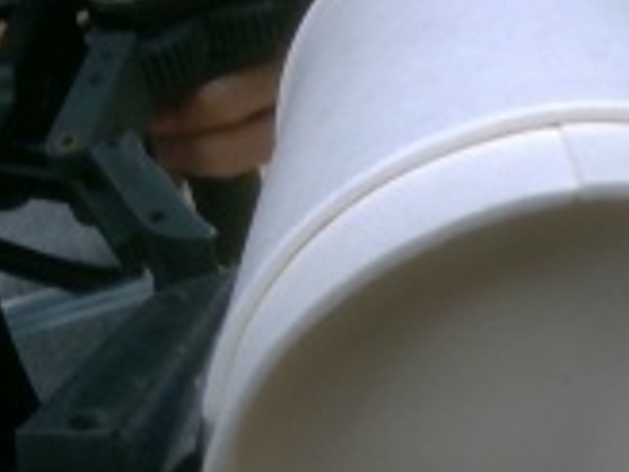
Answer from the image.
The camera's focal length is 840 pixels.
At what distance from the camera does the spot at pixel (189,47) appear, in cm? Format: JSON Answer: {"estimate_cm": 23.0}
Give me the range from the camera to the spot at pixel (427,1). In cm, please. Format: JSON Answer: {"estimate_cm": 8.1}
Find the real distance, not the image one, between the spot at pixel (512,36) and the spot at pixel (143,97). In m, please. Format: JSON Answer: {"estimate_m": 0.164}
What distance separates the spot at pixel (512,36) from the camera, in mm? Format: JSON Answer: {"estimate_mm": 67}
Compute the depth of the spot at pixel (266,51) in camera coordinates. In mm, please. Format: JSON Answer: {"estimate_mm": 239}
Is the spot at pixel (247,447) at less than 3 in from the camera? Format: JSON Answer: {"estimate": true}
